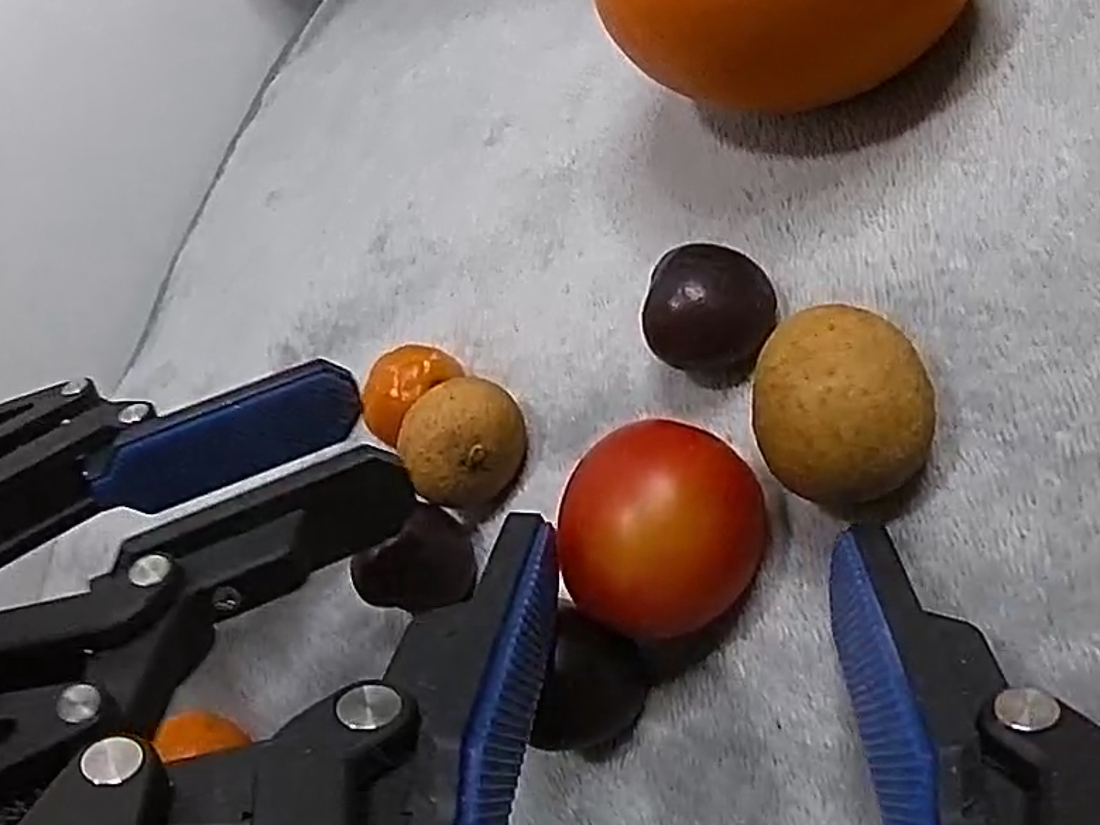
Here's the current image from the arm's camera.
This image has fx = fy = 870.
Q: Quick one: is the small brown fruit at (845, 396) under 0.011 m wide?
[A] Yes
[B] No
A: [B]
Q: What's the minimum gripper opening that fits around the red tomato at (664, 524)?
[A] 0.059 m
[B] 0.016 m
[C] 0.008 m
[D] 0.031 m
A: [D]
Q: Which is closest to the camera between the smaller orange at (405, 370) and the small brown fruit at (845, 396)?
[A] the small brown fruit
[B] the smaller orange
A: [A]
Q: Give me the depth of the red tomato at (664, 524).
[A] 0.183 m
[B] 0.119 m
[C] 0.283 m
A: [B]
